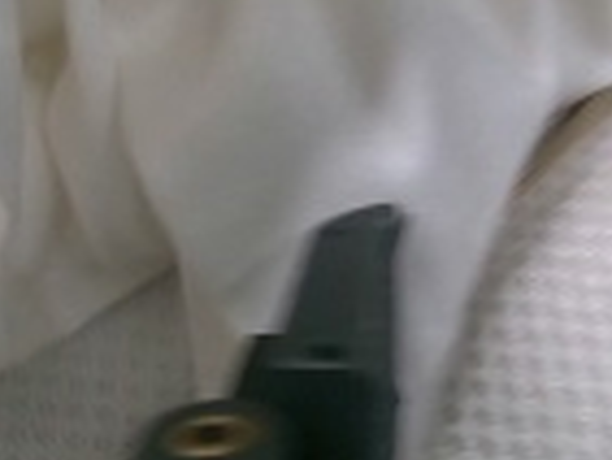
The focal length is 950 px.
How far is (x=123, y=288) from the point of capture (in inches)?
5.59

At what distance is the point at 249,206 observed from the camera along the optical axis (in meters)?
0.130

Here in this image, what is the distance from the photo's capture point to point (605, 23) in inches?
5.49

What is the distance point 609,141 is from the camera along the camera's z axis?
0.455ft

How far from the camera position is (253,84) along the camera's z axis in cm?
12.8

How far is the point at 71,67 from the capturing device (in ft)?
0.435

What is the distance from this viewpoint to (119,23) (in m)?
0.135

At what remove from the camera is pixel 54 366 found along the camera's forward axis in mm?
141

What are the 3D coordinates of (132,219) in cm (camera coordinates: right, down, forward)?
(-2.4, -0.2, 13.6)

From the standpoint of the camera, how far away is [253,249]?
0.130 meters

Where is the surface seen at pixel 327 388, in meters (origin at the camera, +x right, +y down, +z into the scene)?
(0.002, 0.012, 0.074)

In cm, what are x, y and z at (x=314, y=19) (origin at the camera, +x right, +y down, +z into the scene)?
(0.2, -2.9, 12.9)
